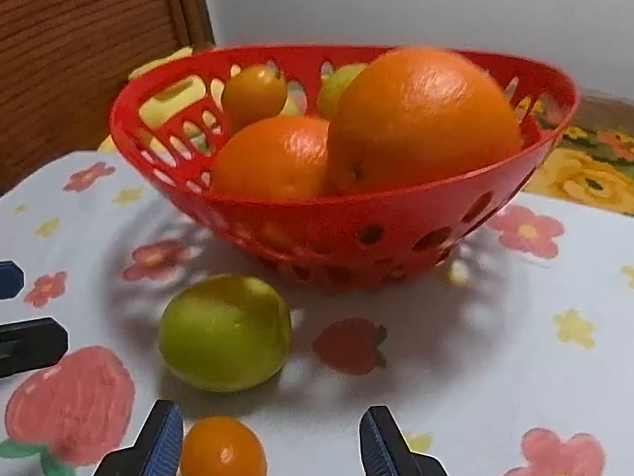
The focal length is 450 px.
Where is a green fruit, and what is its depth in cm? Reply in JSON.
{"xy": [227, 327], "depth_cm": 17.3}
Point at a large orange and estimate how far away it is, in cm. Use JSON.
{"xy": [422, 116], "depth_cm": 14.2}
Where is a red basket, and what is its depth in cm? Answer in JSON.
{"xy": [361, 242], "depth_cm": 16.8}
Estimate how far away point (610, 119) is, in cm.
91.6
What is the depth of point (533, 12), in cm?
138.7
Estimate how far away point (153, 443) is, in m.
0.10
